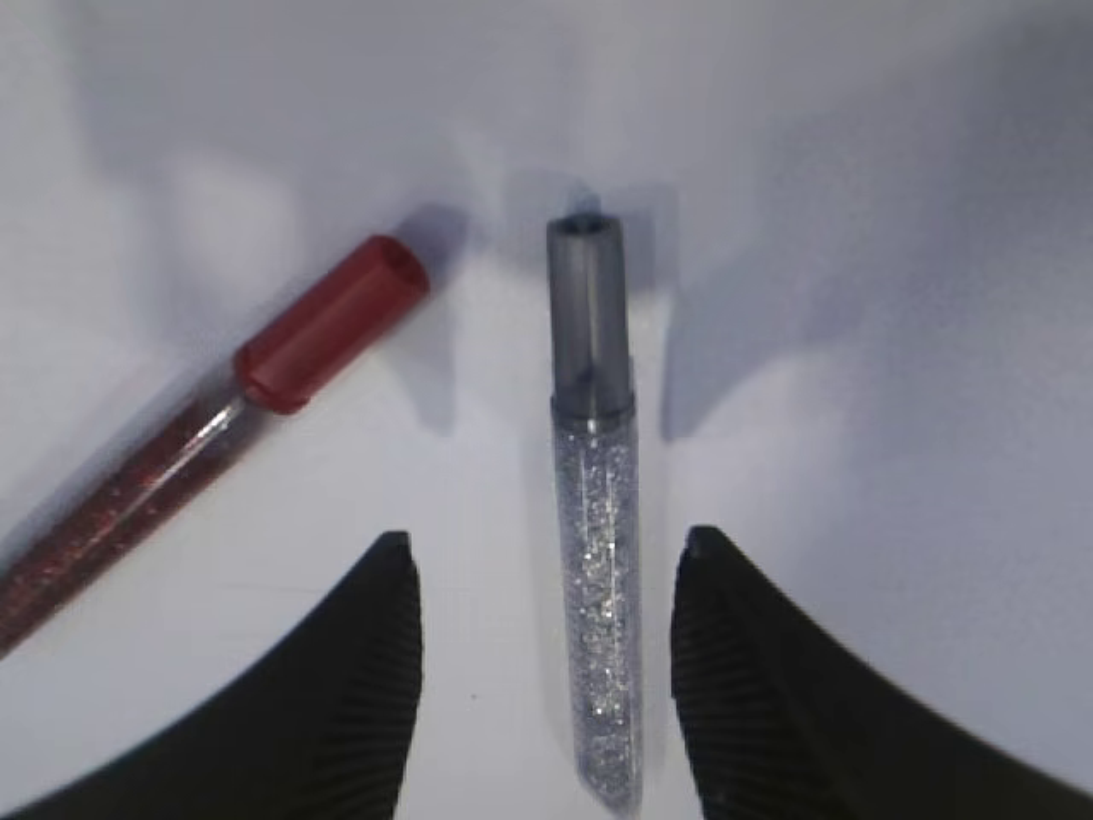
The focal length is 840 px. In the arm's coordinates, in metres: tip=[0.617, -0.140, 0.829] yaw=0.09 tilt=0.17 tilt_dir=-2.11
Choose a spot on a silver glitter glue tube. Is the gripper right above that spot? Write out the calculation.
Silver glitter glue tube: pixel (593, 566)
Spot straight below the gripper: (552, 458)
Offset right in the picture ~ 0.008 m
Offset up in the picture ~ -0.021 m
Picture right, in the arm's axes = (cos(yaw), sin(yaw)) = (cos(0.09), sin(0.09)) = (0.996, 0.090)
Picture up, in the arm's axes = (-sin(yaw), cos(yaw)) = (-0.090, 0.996)
Move = offset right * picture right + offset up * picture up = 0.008 * (0.996, 0.090) + (-0.021) * (-0.090, 0.996) = (0.010, -0.020) m
Target = tip + move = (0.617, -0.140) + (0.010, -0.020) = (0.627, -0.160) m
Length of the move = sqrt(0.010**2 + (-0.020)**2) = 0.022 m
Lined up (within 0.02 m)? 0.022 >= 0.02, so no
